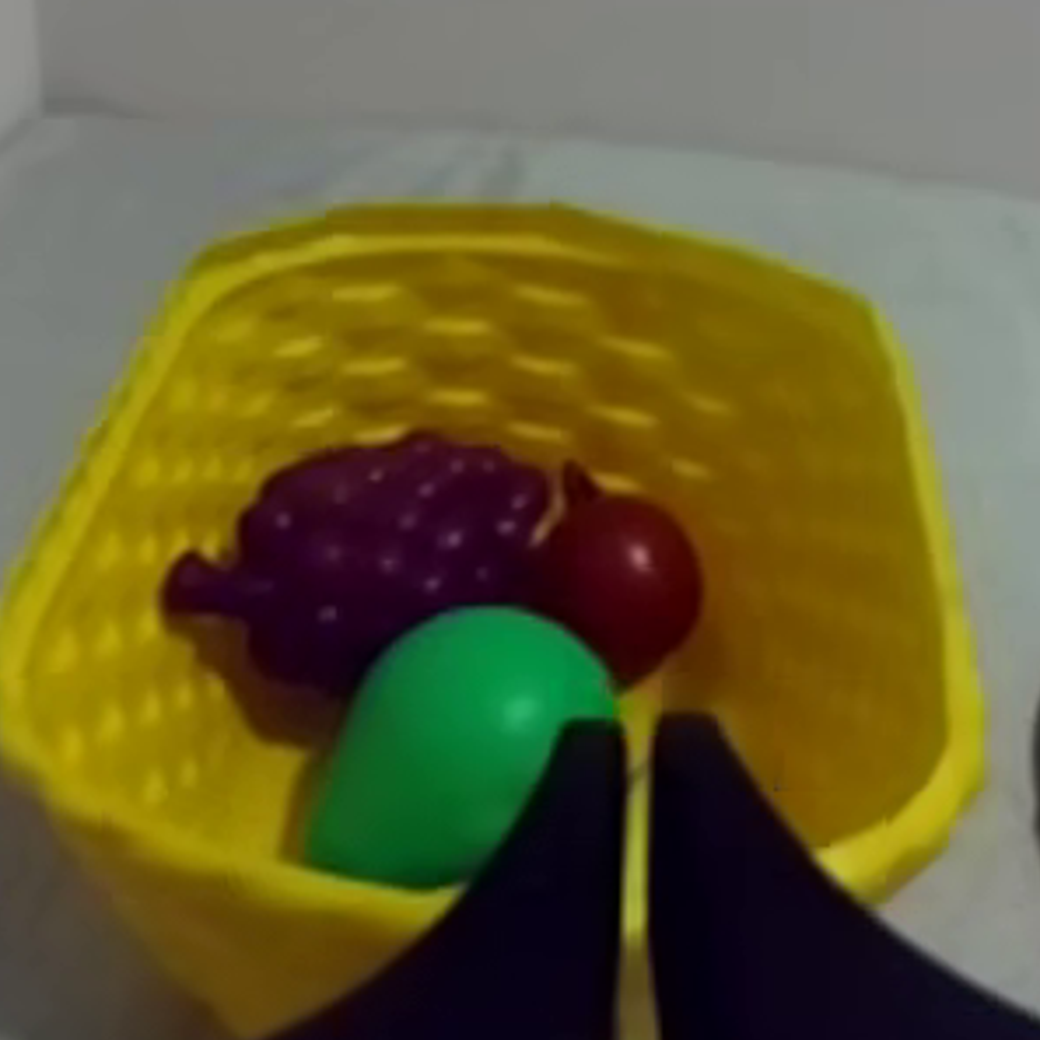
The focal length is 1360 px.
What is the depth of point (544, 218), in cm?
38.9
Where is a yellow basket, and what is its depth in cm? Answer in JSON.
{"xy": [884, 520], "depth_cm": 32.8}
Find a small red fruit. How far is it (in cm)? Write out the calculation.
Position in the image: (625, 579)
Edge pixels: (559, 523), (685, 635)
Size in the image = sqrt((685 - 559)^2 + (635 - 523)^2) = 169 px
Actual size ≈ 4.7 cm
Distance from the camera = focal length * actual size / size in the image = 1360 * 4.7 / 169 = 37.8 cm
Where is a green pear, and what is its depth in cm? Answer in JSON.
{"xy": [449, 737], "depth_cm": 30.5}
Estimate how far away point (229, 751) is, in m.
0.35
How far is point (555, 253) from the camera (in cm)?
39.2
